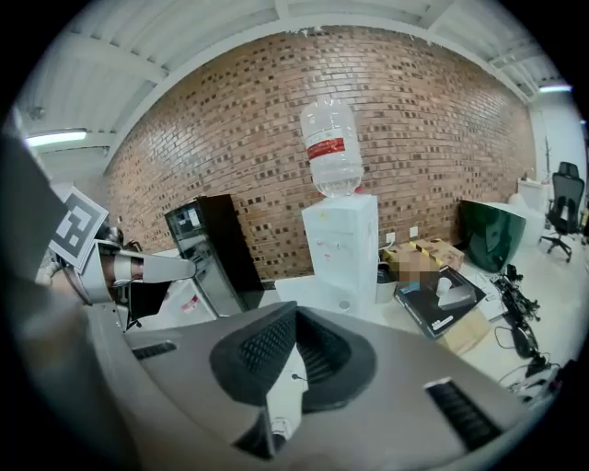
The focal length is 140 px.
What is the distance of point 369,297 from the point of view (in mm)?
745

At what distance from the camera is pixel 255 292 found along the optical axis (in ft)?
3.828

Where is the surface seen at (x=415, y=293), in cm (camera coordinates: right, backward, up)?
(64.6, -57.2, -32.5)

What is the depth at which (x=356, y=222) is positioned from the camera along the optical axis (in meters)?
0.486

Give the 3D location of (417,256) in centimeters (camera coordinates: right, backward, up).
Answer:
(91.2, -83.3, -16.8)

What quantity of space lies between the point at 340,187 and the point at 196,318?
1609mm

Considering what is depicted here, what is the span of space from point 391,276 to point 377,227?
50.8 centimetres

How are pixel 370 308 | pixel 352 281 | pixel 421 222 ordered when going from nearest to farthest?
pixel 352 281, pixel 370 308, pixel 421 222

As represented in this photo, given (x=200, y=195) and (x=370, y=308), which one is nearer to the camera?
(x=370, y=308)

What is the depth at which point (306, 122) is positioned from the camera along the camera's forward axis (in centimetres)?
50.3

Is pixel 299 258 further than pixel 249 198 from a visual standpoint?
Yes

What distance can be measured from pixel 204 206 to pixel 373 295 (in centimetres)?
122.0

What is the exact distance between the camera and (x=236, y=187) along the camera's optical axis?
103.8cm

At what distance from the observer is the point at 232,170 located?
989 millimetres

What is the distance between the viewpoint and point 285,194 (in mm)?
1028

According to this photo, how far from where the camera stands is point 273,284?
1322mm

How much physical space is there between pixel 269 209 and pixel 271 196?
4.12 inches

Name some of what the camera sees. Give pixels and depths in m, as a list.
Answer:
- dispenser (343, 248): 0.586 m
